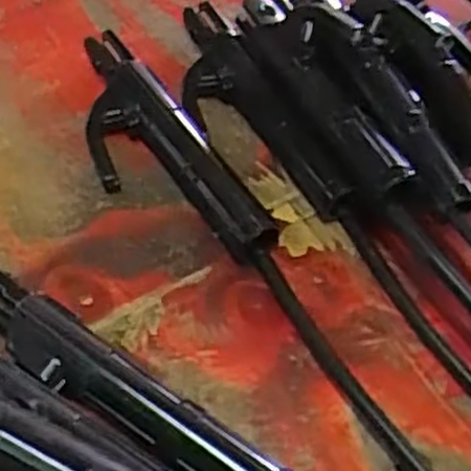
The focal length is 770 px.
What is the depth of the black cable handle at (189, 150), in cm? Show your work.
Endpoints: (84, 39), (255, 250)
Actual size ≈ 16.7 cm
Size in the image = √((255 - 84)² + (250 - 39)²) = 272 px
Distance = focal length · actual size / size in the image = 770 · 16.7 / 272 = 47.3 cm
